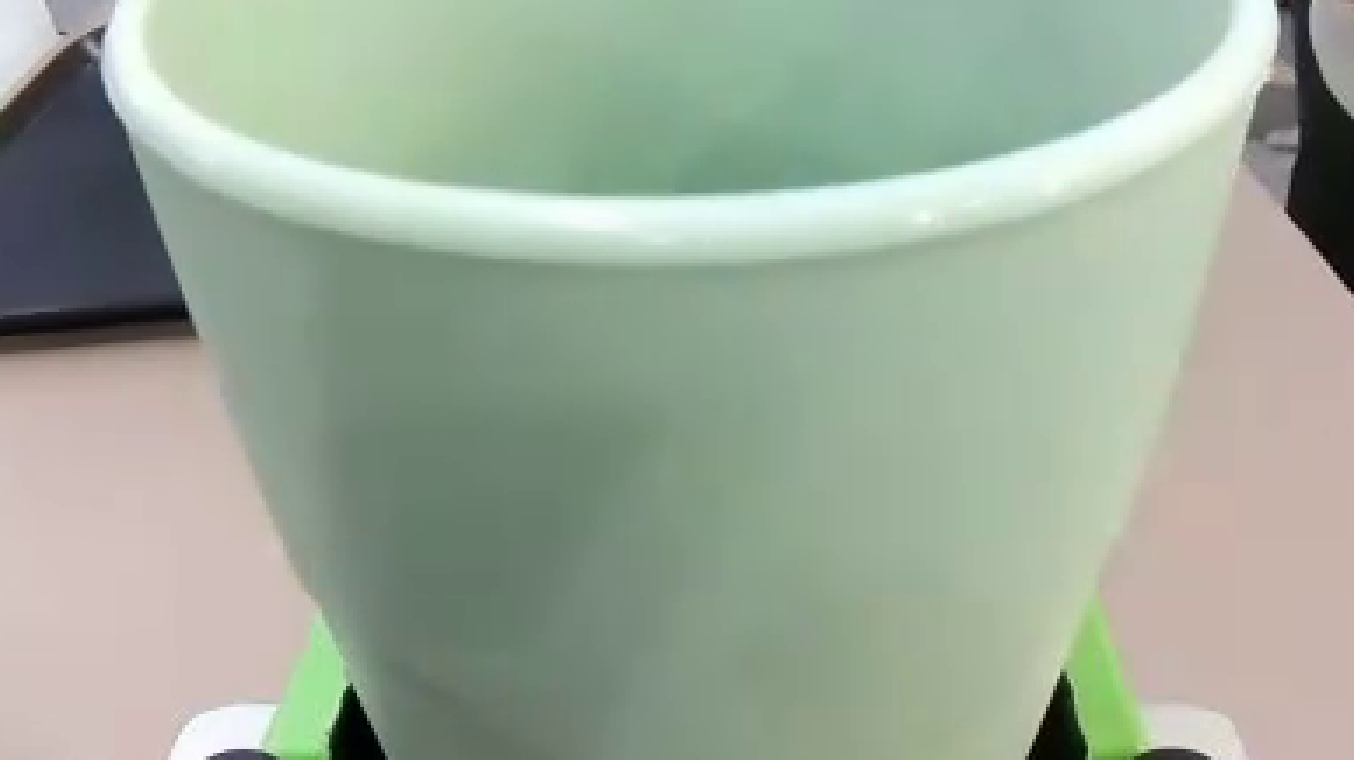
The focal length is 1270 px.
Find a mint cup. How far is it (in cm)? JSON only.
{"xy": [750, 358], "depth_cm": 6.1}
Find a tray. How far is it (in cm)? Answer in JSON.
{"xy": [33, 239], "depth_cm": 47.9}
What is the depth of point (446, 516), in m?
0.069
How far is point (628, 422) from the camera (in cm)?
6.3
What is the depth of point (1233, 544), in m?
0.281
